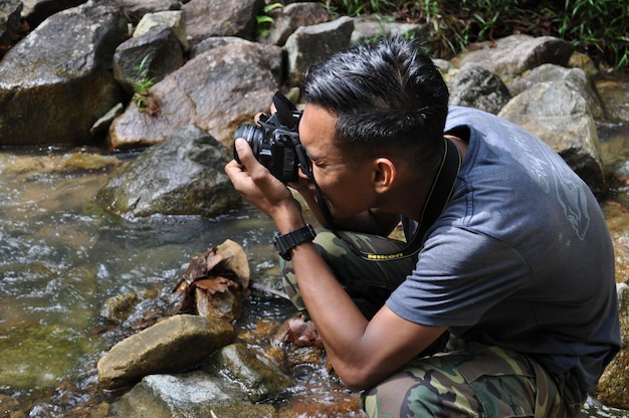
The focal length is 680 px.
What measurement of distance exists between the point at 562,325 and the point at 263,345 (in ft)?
4.88

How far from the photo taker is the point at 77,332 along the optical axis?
319 cm

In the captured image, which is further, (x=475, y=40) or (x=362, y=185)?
(x=475, y=40)

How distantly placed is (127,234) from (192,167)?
0.63 m

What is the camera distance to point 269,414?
99.3 inches

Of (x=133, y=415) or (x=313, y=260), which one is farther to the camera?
(x=133, y=415)

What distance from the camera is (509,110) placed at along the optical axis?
4762 mm

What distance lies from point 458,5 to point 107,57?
4.08m

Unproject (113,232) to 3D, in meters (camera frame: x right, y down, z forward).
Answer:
(-1.25, 0.15, 4.20)

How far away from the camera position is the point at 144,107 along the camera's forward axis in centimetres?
570

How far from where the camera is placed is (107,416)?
102 inches

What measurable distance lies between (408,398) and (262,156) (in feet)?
2.80

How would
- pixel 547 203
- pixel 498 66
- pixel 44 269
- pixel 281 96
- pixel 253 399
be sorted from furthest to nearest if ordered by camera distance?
pixel 498 66 → pixel 44 269 → pixel 253 399 → pixel 281 96 → pixel 547 203

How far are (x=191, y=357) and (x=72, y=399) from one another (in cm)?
49

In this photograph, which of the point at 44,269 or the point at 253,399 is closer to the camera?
the point at 253,399

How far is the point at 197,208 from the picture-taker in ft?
14.4

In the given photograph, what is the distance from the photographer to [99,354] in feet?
9.89

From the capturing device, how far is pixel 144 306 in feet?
11.0

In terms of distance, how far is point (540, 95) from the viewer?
473 cm

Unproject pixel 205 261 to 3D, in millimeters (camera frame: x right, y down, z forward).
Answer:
(-549, 265, 3404)

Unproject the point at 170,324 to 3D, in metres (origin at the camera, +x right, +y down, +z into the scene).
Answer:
(-0.59, 0.47, 2.79)

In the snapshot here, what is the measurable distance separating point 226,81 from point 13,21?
206 centimetres

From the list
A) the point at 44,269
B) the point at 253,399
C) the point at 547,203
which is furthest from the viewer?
the point at 44,269
